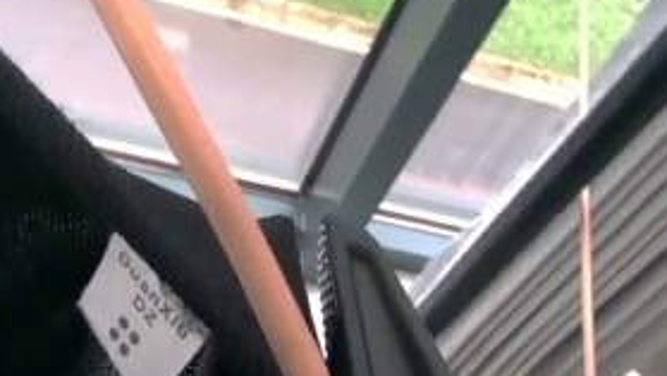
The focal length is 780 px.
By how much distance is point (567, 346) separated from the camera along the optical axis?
1.410 m

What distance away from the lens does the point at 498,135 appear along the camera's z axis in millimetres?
1418

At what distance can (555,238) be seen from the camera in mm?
1247

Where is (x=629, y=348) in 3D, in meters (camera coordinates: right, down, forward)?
(0.515, 0.283, 1.415)

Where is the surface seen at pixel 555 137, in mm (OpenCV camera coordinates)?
(336, -76, 1259)

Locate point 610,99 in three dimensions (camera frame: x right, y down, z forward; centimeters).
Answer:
(37.8, -12.1, 114.5)

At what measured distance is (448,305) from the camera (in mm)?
1415

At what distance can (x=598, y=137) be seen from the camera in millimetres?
1166

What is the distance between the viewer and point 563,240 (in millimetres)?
1244

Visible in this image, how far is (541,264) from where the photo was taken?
1.279 metres

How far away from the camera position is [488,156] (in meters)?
1.455

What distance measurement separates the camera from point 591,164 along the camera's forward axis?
46.50 inches
